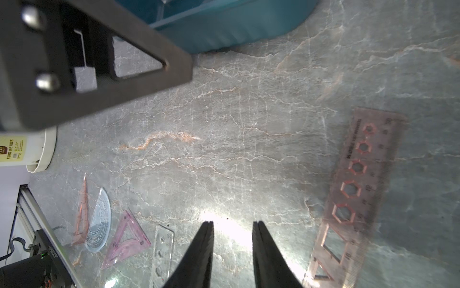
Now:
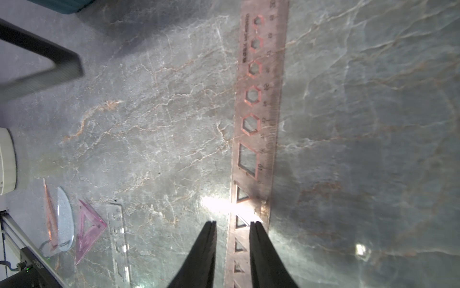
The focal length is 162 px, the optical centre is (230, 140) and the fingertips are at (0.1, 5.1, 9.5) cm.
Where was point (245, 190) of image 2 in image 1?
[326, 270]
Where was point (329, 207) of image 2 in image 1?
out of view
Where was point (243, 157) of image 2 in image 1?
[328, 239]
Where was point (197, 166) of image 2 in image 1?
[273, 228]
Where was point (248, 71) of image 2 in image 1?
[350, 166]
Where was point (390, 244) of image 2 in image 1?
out of view
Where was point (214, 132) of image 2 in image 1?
[299, 205]
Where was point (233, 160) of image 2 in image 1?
[318, 239]
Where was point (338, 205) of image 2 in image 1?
out of view
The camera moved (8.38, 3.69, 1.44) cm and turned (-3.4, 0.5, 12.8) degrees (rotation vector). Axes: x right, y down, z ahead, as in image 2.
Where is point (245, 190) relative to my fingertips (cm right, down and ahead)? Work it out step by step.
In image 1: (326, 270)
Lens distortion: small
With the camera's turn undone = (326, 270) rotated by (3.4, -0.5, -12.8) degrees = (344, 232)
Shift in x = 344 − 245 = 99 px
Pixels from centre = 344 − 230 = 114 px
Depth = (focal length × move right − pixels from centre × move ahead) / shift = (162 × 8.38 − 114 × 1.44) / 99 = (1357.56 − 164.16) / 99 = 1193.4 / 99 = 12.1 cm
Right of the camera ≈ 1.1 cm
Down from the camera ≈ 3.5 cm
Offset = (right, down, depth) − fingertips = (1.1, 3.5, 12.1) − (0.1, 5.1, 9.5) = (1.0, -1.6, 2.6) cm
Is that point where the fingertips would close? no
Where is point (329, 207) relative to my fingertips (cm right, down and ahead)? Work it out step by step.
In image 1: out of view, so can't triangulate
Estimated depth ≈ 10.0 cm
Right of the camera ≈ 6.1 cm
Down from the camera ≈ 3.9 cm
Offset = (right, down, depth) − fingertips = (6.1, 3.9, 10.0) − (0.1, 5.1, 9.5) = (6.0, -1.2, 0.5) cm
Is that point where the fingertips would close? no
